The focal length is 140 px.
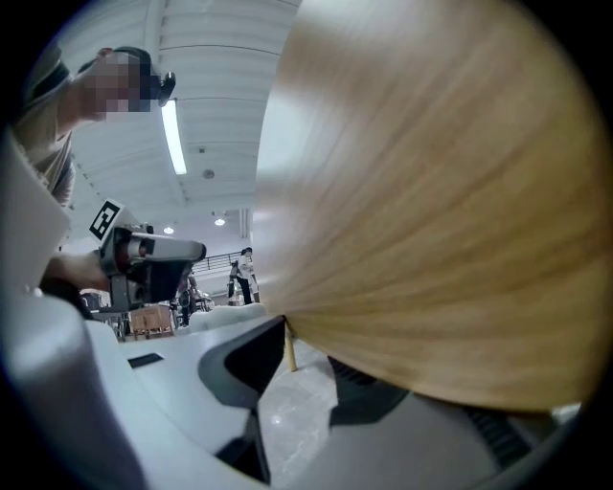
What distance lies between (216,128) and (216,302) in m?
6.918

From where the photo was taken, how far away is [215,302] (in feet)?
19.385

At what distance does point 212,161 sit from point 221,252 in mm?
6100

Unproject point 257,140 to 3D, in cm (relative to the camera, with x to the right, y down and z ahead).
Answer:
(-91.4, -185.6, 210.8)

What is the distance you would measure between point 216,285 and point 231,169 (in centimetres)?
604.1

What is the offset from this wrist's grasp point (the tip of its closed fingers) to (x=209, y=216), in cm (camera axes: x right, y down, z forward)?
(-422.0, -130.3, 521.3)

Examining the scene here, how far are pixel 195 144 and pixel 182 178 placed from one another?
801mm

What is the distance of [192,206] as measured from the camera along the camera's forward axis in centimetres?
260.3

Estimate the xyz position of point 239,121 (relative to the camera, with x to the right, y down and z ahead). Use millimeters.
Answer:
(-1072, -1935, 1681)

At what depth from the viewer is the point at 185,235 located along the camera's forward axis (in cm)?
562.2

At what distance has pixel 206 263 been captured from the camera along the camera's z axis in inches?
264.08

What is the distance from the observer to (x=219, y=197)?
2.923 m

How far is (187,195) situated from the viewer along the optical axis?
2479 mm

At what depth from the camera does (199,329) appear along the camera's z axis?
0.869m

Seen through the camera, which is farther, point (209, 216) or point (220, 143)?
point (209, 216)

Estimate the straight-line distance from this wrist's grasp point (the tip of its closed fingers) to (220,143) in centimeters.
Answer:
289.9

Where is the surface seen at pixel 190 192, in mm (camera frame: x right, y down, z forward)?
(-2533, -1138, 2448)

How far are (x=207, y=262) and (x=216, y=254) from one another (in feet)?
2.297

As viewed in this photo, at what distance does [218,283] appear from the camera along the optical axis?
252.79 inches

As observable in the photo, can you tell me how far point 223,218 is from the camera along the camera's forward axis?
5.809 metres

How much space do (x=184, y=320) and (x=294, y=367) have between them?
183.28 inches
